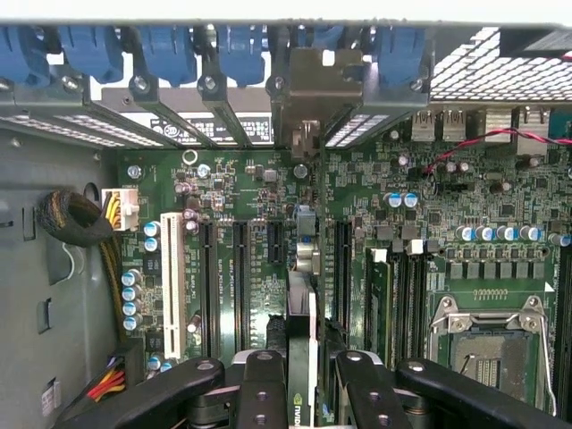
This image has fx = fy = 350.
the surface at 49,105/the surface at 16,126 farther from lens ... surface at 16,126
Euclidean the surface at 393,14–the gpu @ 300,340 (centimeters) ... 10
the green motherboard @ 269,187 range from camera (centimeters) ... 21
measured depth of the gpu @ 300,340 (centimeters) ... 13
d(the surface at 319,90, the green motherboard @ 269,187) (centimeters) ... 12
